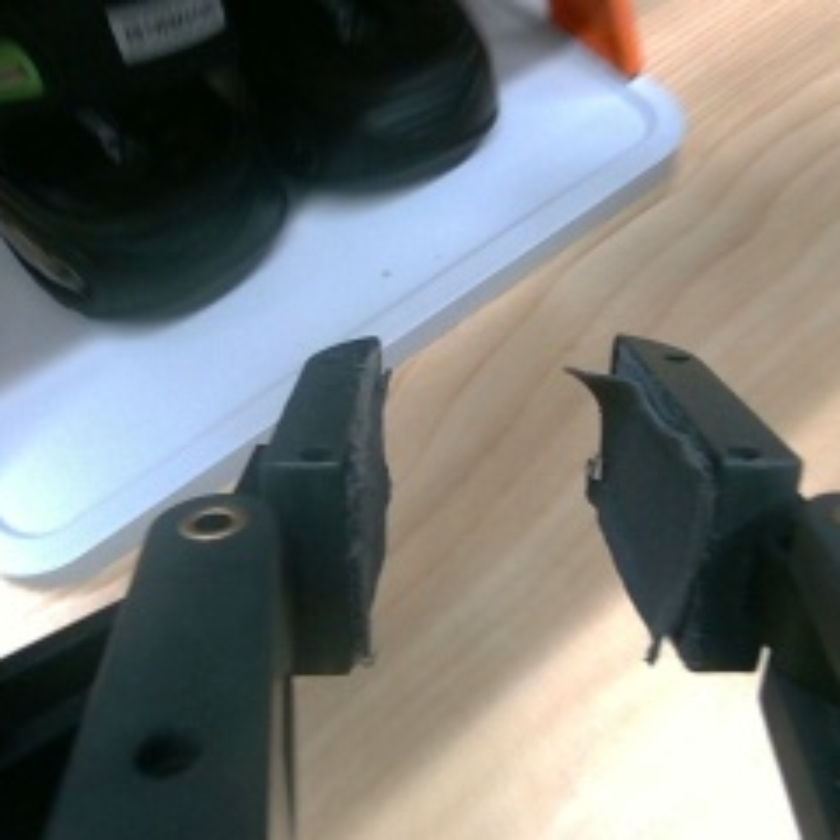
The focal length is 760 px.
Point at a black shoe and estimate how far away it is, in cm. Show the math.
Position in the image: (369, 78)
Edges: (253, 92), (495, 92)
Apparent span = 495 - 253 = 242 px
Physical span ≈ 7.1 cm
Depth = focal length · physical span / apparent span = 760 · 7.1 / 242 = 22.3 cm
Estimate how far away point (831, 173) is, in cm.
24.9
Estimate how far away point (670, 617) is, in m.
0.090
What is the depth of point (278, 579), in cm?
6.9
